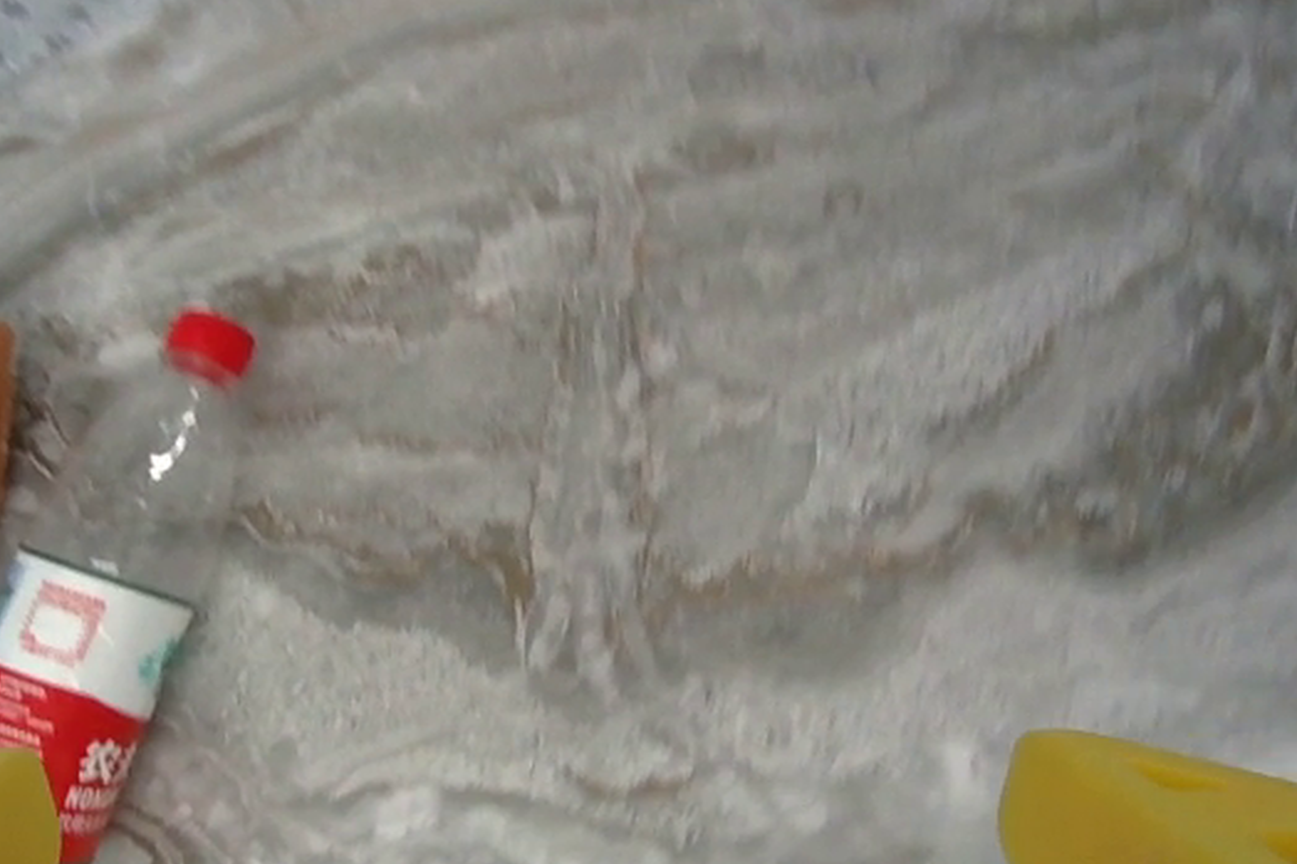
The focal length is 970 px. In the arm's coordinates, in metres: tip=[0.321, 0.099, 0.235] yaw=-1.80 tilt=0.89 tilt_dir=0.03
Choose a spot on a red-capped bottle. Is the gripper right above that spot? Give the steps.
Red-capped bottle: at (95, 620)
Going straight down, the gripper lands at: (753, 821)
Gap right in the image: about -0.195 m
Gap up in the image: about 0.062 m
Image right, in the arm's axes = (cos(yaw), sin(yaw)) = (cos(-1.80), sin(-1.80)) = (-0.227, -0.974)
Image up, in the arm's axes = (-sin(yaw), cos(yaw)) = (0.974, -0.227)
Move = gap right * image right + gap up * image up = -0.195 * (-0.227, -0.974) + 0.062 * (0.974, -0.227) = (0.105, 0.176) m
Target = tip + move = (0.321, 0.099) + (0.105, 0.176) = (0.426, 0.275) m
Distance to move = sqrt(0.105^2 + 0.176^2) = 0.205 m
Lined up (within 0.02 m)? 0.205 >= 0.02, so no
